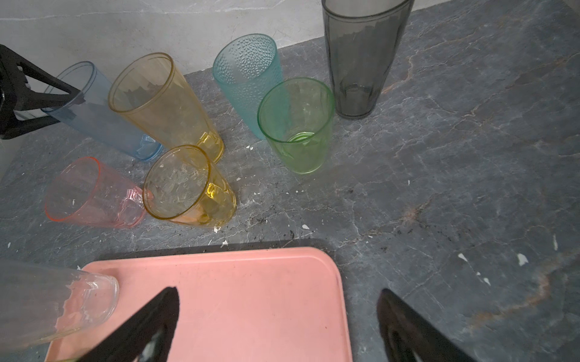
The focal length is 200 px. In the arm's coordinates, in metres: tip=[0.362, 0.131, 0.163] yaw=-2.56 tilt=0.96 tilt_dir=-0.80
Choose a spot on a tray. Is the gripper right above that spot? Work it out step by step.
Tray: pixel (262, 300)
Where the gripper would land: (309, 292)
Gap right in the picture ≈ -0.053 m
Gap up in the picture ≈ -0.008 m
Picture right, in the arm's axes = (cos(yaw), sin(yaw)) = (cos(-2.56), sin(-2.56)) = (-0.836, -0.549)
Picture up, in the arm's axes = (-sin(yaw), cos(yaw)) = (0.549, -0.836)
Move = gap right × picture right + gap up × picture up = -0.053 × (-0.836, -0.549) + (-0.008) × (0.549, -0.836) = (0.040, 0.036) m
Target = tip + move = (0.362, 0.131) + (0.040, 0.036) = (0.402, 0.167) m
Distance to move = √(0.040² + 0.036²) = 0.054 m
Lined up (within 0.02 m)? 0.054 ≥ 0.02, so no
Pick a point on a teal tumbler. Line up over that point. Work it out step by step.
Teal tumbler: pixel (246, 69)
Where the gripper would land: (309, 292)
Gap right in the picture ≈ -0.056 m
Gap up in the picture ≈ 0.253 m
Picture right, in the arm's axes = (cos(yaw), sin(yaw)) = (cos(-2.56), sin(-2.56)) = (-0.836, -0.549)
Picture up, in the arm's axes = (-sin(yaw), cos(yaw)) = (0.549, -0.836)
Move = gap right × picture right + gap up × picture up = -0.056 × (-0.836, -0.549) + 0.253 × (0.549, -0.836) = (0.186, -0.181) m
Target = tip + move = (0.362, 0.131) + (0.186, -0.181) = (0.548, -0.050) m
Distance to move = √(0.186² + (-0.181)²) = 0.260 m
Lined up before moving (within 0.02 m)? 0.260 ≥ 0.02, so no
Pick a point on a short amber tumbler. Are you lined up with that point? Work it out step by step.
Short amber tumbler: pixel (202, 201)
Where the gripper would land: (309, 292)
Gap right in the picture ≈ -0.094 m
Gap up in the picture ≈ 0.080 m
Picture right, in the arm's axes = (cos(yaw), sin(yaw)) = (cos(-2.56), sin(-2.56)) = (-0.836, -0.549)
Picture up, in the arm's axes = (-sin(yaw), cos(yaw)) = (0.549, -0.836)
Move = gap right × picture right + gap up × picture up = -0.094 × (-0.836, -0.549) + 0.080 × (0.549, -0.836) = (0.123, -0.015) m
Target = tip + move = (0.362, 0.131) + (0.123, -0.015) = (0.485, 0.116) m
Distance to move = √(0.123² + (-0.015)²) = 0.124 m
Lined up (within 0.02 m)? 0.124 ≥ 0.02, so no
